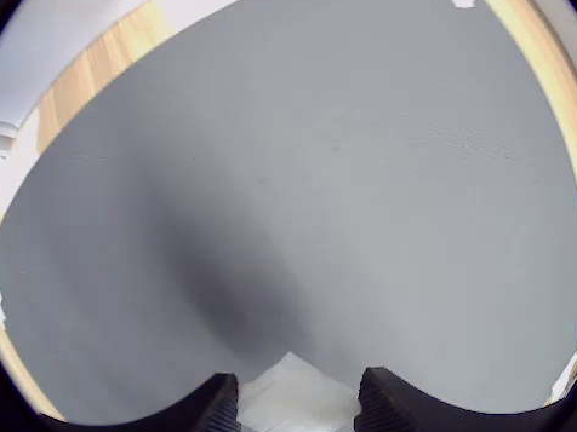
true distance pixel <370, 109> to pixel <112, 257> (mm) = 109
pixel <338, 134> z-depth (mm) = 112
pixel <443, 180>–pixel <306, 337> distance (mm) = 75
